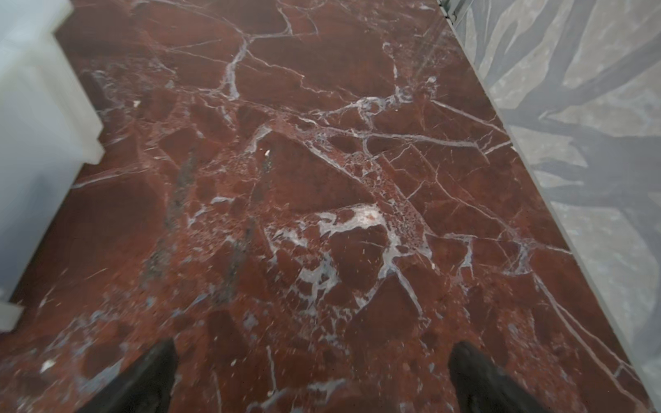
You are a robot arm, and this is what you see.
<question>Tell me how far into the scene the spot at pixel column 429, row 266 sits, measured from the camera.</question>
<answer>Approximately 8.0 inches</answer>
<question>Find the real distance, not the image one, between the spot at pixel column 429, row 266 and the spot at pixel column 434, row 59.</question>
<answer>Approximately 9.4 inches</answer>
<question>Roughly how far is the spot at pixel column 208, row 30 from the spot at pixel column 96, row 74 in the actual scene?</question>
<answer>Approximately 4.0 inches</answer>
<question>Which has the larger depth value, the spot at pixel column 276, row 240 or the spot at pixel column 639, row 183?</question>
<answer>The spot at pixel column 639, row 183</answer>
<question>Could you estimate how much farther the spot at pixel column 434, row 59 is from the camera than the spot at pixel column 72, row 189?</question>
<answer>Approximately 6.7 inches</answer>
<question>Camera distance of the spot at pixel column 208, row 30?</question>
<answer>Approximately 9.7 inches</answer>
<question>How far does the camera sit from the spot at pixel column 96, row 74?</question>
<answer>Approximately 7.6 inches</answer>
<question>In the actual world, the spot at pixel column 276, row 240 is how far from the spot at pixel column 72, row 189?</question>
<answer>Approximately 4.9 inches</answer>
